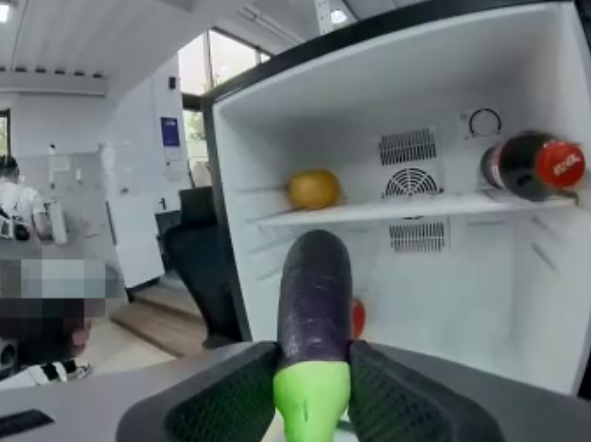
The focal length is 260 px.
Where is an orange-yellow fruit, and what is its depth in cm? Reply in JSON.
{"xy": [316, 186], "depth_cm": 37.3}
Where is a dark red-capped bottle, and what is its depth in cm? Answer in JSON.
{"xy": [532, 162], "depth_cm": 16.1}
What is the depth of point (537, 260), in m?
0.274
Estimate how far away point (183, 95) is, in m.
3.872
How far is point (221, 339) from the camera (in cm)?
81.7
